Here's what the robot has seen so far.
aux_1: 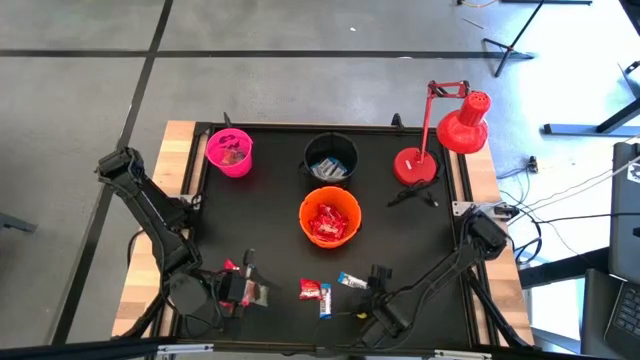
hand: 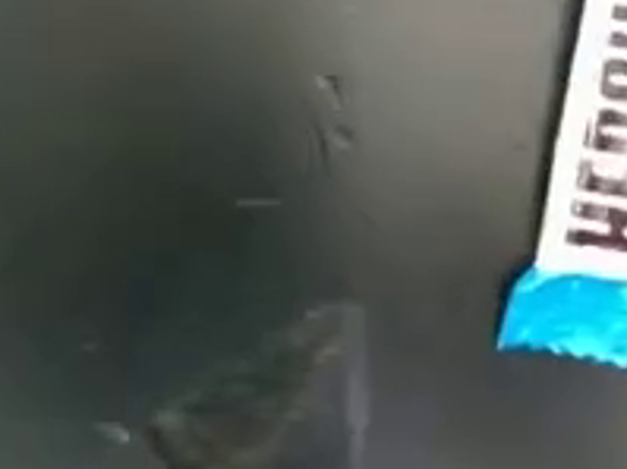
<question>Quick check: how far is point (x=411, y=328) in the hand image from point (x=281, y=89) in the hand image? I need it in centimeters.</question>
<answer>Measured in 3D, the distance from point (x=411, y=328) in the hand image to point (x=281, y=89) in the hand image is 3 centimetres.</answer>
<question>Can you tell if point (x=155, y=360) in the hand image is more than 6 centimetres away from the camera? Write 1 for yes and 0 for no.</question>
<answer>1</answer>
